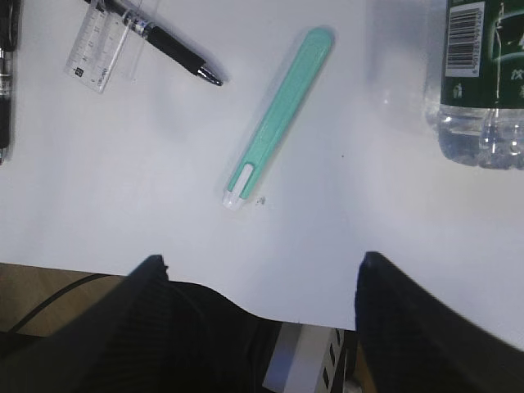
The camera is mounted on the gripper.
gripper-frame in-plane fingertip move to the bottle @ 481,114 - right by 4 inches, up by 1 inch
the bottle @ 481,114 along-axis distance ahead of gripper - 3 inches
